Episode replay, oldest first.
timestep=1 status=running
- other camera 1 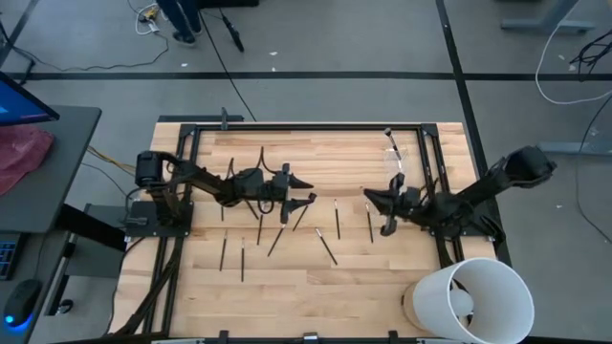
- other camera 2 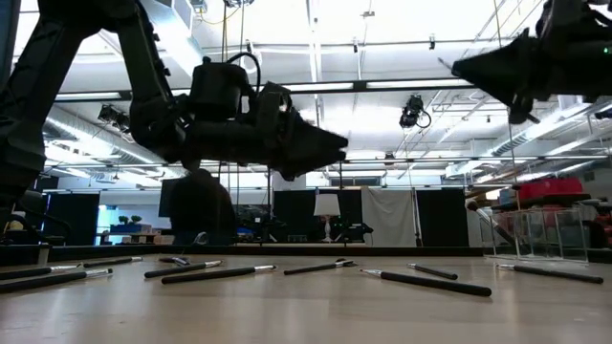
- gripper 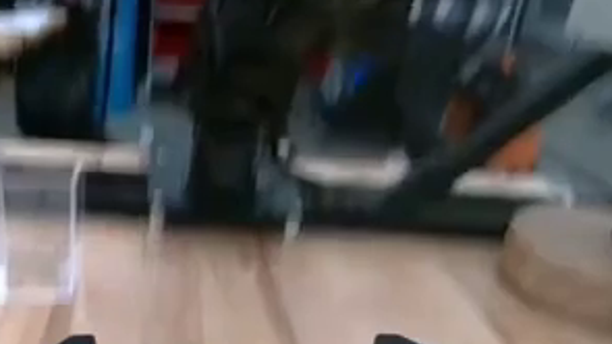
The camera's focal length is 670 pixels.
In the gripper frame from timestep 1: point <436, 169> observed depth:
56.0 cm.
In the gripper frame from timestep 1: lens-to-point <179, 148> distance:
60.2 cm.
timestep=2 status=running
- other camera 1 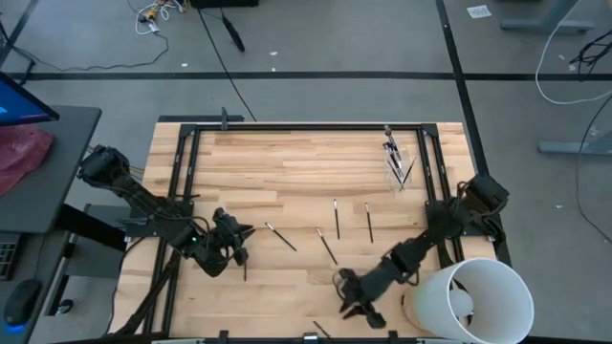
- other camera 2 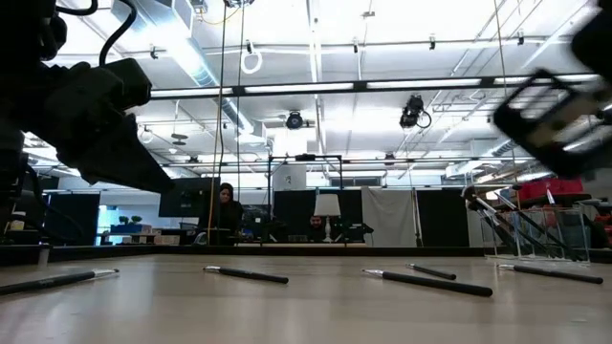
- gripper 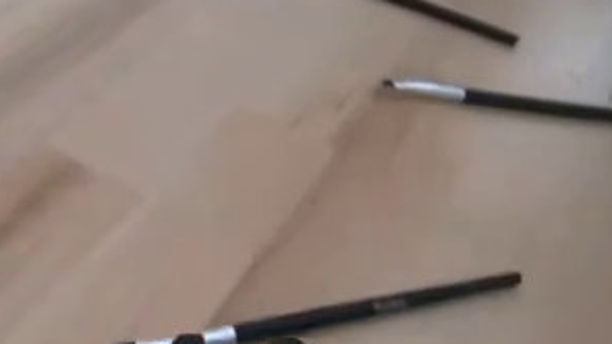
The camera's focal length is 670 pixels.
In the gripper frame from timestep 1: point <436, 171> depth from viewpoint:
56.0 cm.
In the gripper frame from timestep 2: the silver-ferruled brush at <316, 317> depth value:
21.2 cm.
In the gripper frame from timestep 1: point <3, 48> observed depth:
160.6 cm.
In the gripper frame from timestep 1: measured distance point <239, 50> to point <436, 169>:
18.9 cm.
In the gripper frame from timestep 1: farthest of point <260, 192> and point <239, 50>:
Point <260, 192>.
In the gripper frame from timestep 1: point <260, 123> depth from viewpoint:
52.0 cm.
